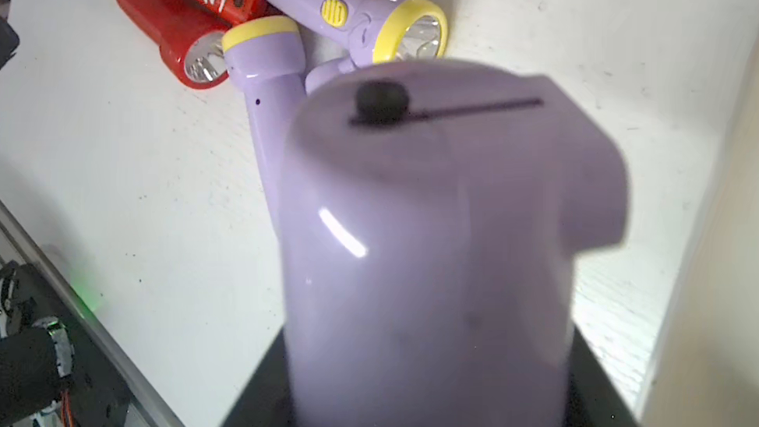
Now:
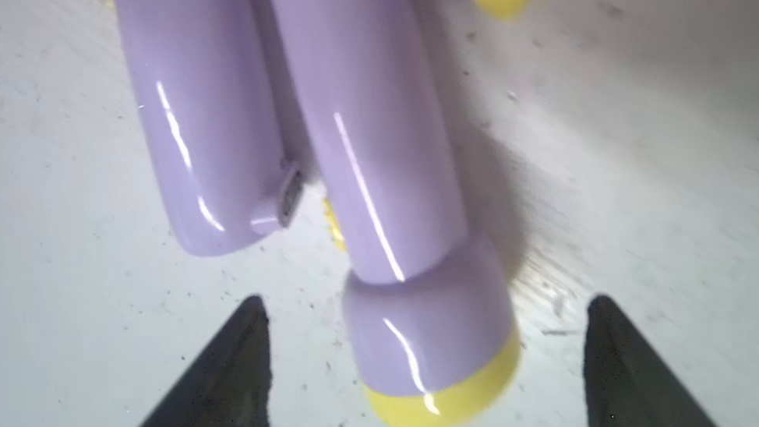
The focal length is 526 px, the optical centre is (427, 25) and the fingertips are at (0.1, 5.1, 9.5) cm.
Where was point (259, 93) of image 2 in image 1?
[311, 155]
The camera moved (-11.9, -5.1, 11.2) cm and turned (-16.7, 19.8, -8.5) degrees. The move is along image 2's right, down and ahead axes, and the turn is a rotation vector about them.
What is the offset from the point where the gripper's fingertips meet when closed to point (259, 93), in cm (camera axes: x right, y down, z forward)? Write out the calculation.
Match in image 1: (311, 155)
Lens distortion: small
With the camera's turn undone = (311, 155) rotated by (16.7, -19.8, 8.5) degrees = (92, -30)
Shift in x = 92 − 259 = -167 px
Pixels from centre = 92 − 427 = -335 px
Depth = (focal length × move right − pixels from centre × move ahead) / shift = (526 × (-11.9) − (-335) × 11.2) / (-167) = (-6259.4 − (-3752)) / (-167) = -2507.4 / (-167) = 15.0 cm
Right of the camera = (x − centre x) × depth / focal length = (259 − 427) × 15.0 / 526 = -4.8 cm
Down from the camera = (y − centre y) × depth / focal length = (93 − 25) × 15.0 / 526 = 1.9 cm
Offset = (right, down, depth) − fingertips = (-4.8, 1.9, 15.0) − (0.1, 5.1, 9.5) = (-4.9, -3.2, 5.5) cm
If I closed now, would that point be between the fingertips? no
